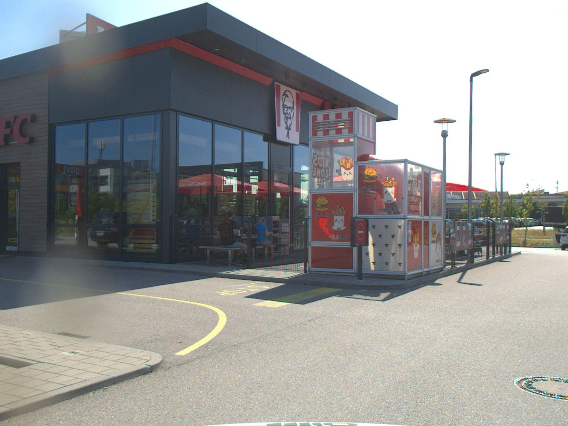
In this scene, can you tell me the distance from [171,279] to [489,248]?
12152 mm

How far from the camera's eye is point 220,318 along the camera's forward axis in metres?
8.41

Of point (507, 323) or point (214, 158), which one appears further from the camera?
point (214, 158)

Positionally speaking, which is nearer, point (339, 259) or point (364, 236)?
point (364, 236)

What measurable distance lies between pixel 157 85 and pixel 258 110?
4.45 m

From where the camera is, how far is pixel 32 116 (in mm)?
18577

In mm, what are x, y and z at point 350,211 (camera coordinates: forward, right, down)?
(13338, 1559, -29)

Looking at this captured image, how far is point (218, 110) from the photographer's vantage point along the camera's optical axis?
1765 cm

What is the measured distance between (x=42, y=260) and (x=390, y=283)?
35.7 ft

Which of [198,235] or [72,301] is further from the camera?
[198,235]

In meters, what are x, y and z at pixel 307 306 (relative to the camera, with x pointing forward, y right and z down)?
(9.44, 0.39, 1.47)

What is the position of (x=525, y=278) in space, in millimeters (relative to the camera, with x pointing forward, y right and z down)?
(14454, 6076, 1571)

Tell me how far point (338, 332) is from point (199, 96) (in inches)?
434

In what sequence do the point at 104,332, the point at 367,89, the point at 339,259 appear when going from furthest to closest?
the point at 367,89 > the point at 339,259 > the point at 104,332

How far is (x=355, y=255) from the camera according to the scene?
1327 cm

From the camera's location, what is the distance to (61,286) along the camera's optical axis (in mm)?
11530

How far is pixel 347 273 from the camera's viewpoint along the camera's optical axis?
13372mm

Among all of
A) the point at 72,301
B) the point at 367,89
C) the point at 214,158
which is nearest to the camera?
the point at 72,301

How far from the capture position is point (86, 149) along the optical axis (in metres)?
17.5

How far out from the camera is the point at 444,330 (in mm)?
7782

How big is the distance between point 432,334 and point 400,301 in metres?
2.71

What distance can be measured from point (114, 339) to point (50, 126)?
1331 cm

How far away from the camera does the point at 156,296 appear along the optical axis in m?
10.4
